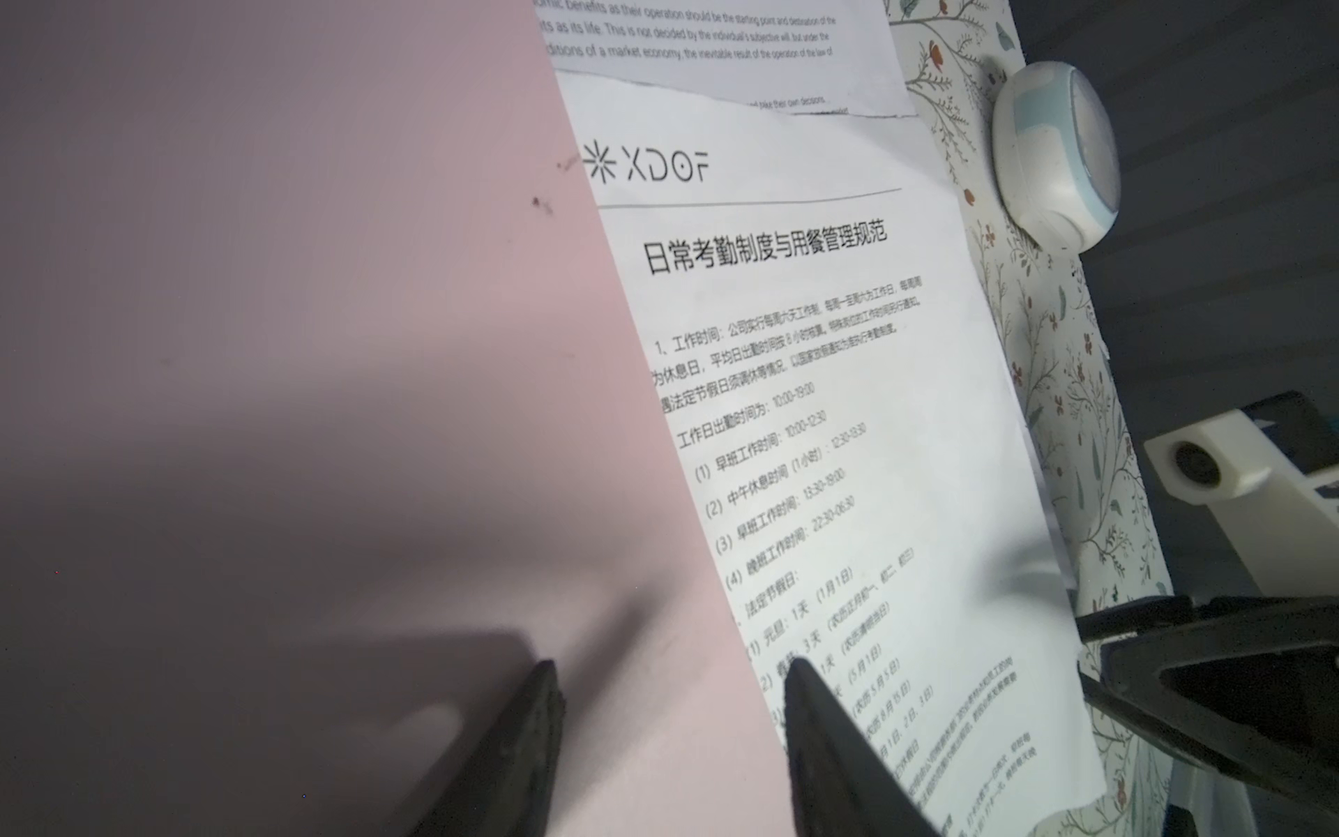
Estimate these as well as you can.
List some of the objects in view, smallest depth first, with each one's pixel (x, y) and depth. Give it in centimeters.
pink folder: [330, 417], 8.0 cm
white printed paper: [809, 310], 16.4 cm
white printed paper: [791, 56], 17.7 cm
white round plastic device: [1056, 158], 25.7 cm

